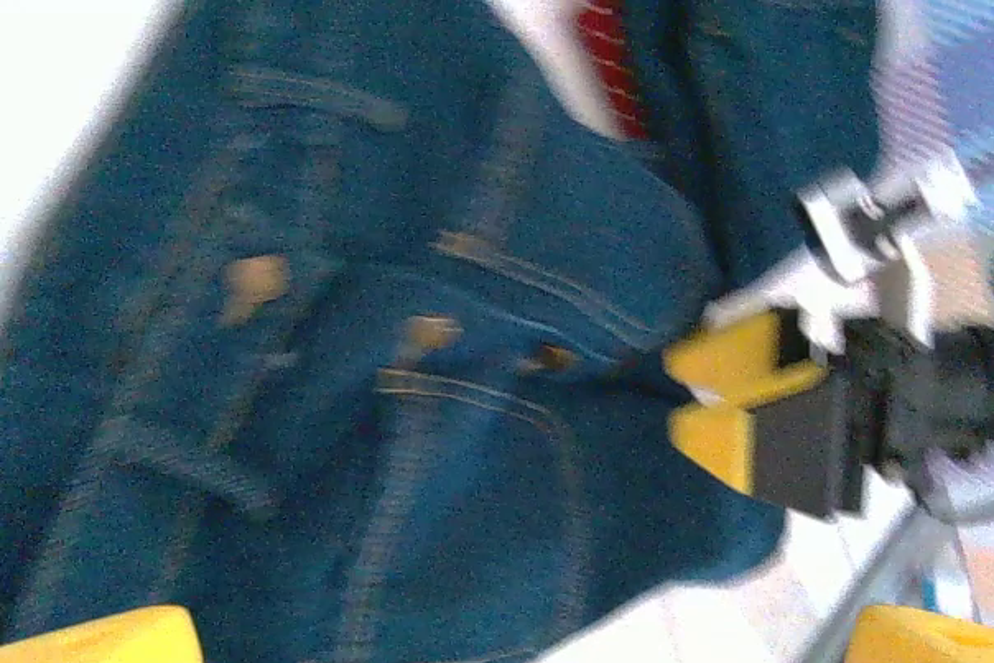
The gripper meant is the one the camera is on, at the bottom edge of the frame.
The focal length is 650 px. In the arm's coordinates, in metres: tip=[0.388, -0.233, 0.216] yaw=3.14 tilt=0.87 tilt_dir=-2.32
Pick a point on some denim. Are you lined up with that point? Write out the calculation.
Denim: pixel (385, 509)
Going straight down, the gripper lands at: (204, 552)
Error right in the image ≈ 0.060 m
Error up in the image ≈ 0.014 m
Image right, in the arm's axes = (cos(yaw), sin(yaw)) = (cos(3.14), sin(3.14)) = (-1.000, 0.002)
Image up, in the arm's axes = (-sin(yaw), cos(yaw)) = (-0.002, -1.000)
Move = error right · image right + error up · image up = 0.060 · (-1.000, 0.002) + 0.014 · (-0.002, -1.000) = (-0.060, -0.014) m
Goal = tip + move = (0.388, -0.233) + (-0.060, -0.014) = (0.328, -0.247) m
Length of the move = √((-0.060)² + (-0.014)²) = 0.062 m
Lined up (within 0.02 m)? 0.062 ≥ 0.02, so no
